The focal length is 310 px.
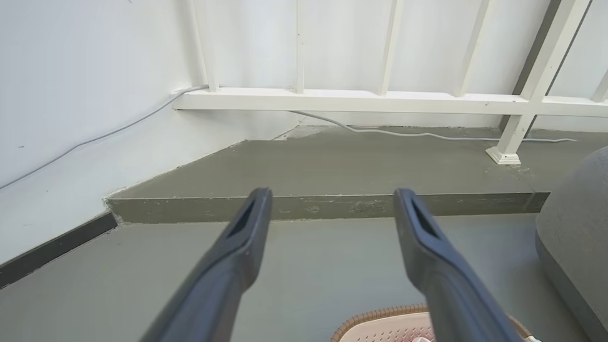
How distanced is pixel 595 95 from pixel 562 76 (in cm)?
17.3

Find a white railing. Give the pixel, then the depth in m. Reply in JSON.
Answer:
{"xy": [422, 99], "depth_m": 0.719}

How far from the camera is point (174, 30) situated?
630 mm

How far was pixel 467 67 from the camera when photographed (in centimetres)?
68.7

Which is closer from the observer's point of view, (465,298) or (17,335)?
(465,298)

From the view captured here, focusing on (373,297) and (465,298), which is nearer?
(465,298)

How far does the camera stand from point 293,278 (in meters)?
0.615

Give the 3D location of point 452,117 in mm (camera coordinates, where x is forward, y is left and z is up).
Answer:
(987, -491, 178)

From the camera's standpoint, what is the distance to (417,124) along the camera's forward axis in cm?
99.9

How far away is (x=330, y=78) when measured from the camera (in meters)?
0.945

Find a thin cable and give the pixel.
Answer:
[422, 134]

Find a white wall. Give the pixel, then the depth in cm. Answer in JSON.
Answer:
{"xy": [48, 59], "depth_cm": 50.4}

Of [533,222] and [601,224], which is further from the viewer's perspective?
[533,222]

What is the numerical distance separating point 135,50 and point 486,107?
794mm

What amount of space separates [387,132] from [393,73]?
182 mm

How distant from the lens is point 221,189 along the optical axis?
0.721m

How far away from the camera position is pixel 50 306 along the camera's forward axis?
0.561 m

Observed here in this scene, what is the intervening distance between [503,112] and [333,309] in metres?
0.641

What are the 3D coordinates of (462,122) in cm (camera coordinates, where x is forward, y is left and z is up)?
(99.6, -53.1, 16.5)

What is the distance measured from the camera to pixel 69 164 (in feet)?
1.961
